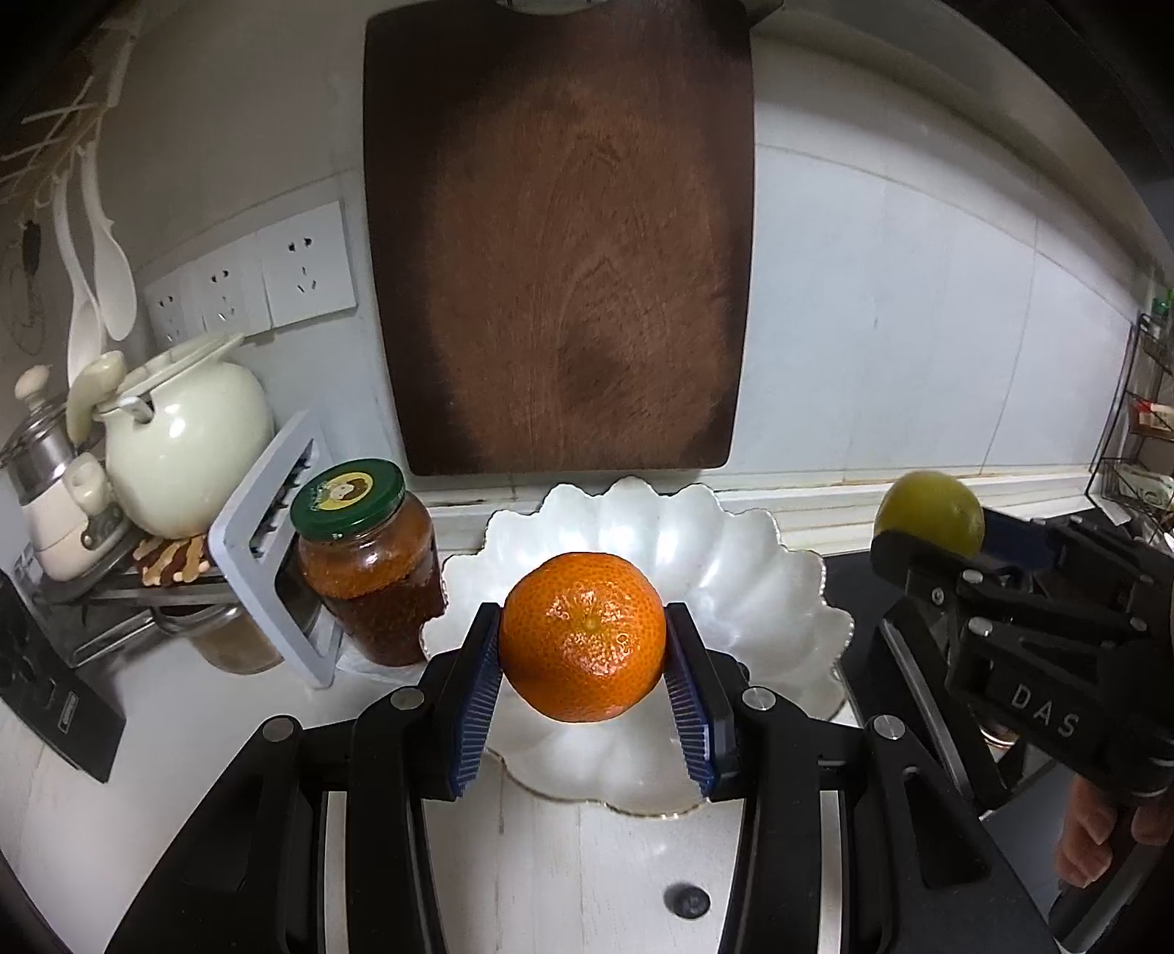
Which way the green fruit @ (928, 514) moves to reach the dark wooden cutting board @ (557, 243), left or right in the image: left.
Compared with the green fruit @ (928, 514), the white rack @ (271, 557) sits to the left in the photo.
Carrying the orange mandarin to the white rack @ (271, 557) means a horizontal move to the left in the frame.
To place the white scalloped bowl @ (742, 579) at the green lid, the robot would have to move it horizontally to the left in the image.
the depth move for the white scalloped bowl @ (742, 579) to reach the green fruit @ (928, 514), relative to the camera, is closer
